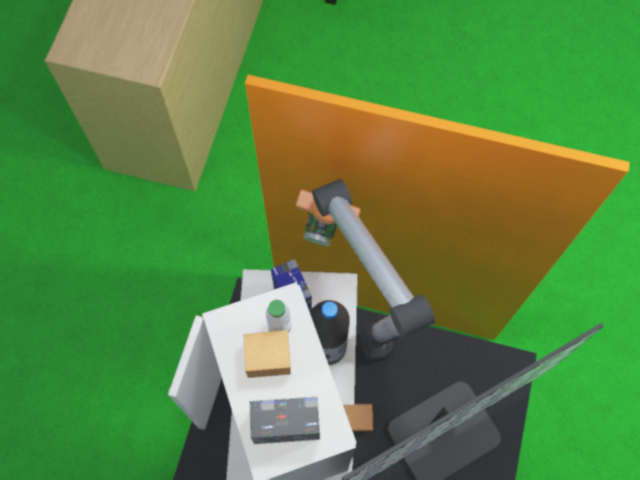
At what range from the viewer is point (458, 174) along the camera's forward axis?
1.726m

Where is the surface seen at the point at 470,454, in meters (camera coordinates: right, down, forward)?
(0.338, 0.482, 1.819)

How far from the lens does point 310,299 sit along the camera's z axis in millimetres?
1819

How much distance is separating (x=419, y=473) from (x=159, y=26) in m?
1.434

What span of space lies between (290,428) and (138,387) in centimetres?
140.4

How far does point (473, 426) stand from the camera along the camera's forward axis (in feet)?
6.042

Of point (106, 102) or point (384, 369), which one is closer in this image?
point (384, 369)

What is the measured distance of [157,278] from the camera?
9.165 feet

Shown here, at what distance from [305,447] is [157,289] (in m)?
1.456

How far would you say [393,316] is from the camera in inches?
56.73

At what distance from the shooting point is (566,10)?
10.522 ft

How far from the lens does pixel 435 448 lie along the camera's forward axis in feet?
5.982

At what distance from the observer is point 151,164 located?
2789 mm

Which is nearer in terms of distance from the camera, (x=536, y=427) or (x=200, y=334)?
(x=200, y=334)

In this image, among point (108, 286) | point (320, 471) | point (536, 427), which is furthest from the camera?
point (108, 286)

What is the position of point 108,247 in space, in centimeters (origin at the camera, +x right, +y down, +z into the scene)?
(-74.1, 2.6, 283.6)

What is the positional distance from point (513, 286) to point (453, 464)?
609 millimetres
